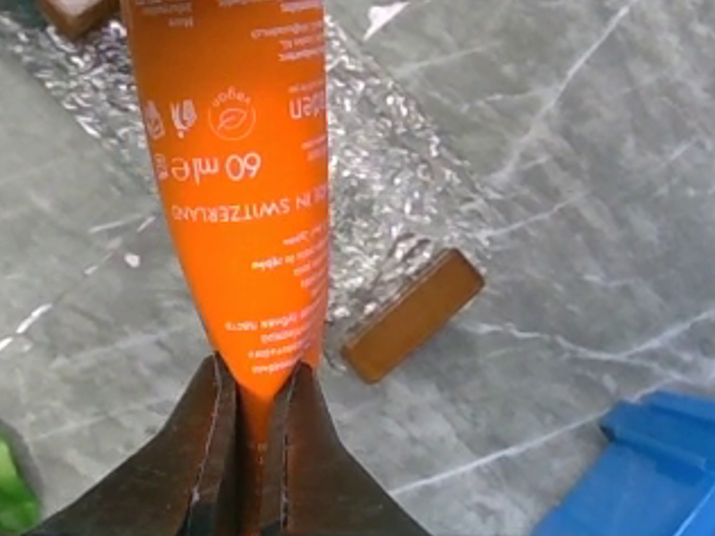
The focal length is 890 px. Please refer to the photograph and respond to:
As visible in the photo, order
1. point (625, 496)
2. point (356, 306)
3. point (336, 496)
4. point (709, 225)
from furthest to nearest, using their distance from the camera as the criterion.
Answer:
point (709, 225)
point (356, 306)
point (625, 496)
point (336, 496)

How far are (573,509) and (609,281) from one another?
0.354 feet

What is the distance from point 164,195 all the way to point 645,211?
1.153 feet

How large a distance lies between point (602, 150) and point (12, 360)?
0.292 m

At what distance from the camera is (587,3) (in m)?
0.433

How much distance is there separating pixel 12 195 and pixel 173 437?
0.321 m

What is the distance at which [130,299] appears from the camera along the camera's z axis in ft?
1.308

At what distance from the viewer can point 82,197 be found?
0.396 metres

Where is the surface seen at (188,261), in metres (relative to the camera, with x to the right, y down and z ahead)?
(-0.024, -0.001, 0.127)

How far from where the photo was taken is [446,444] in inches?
16.51

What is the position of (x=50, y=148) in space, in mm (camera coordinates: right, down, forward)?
(-139, -54, 395)

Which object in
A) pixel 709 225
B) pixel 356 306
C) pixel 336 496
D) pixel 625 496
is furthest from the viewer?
pixel 709 225

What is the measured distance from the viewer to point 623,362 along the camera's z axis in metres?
0.433

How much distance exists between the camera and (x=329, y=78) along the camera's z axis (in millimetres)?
414

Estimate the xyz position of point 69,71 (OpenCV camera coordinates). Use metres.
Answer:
(-0.131, -0.090, 0.396)

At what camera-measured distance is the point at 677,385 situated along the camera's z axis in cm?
43.7

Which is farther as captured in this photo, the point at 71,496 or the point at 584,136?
the point at 584,136

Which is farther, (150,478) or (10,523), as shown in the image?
(10,523)

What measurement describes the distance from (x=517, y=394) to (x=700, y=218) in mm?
123

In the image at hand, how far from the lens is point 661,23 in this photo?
43.9 centimetres

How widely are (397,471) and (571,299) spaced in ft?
0.379

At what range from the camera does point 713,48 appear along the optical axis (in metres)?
0.442
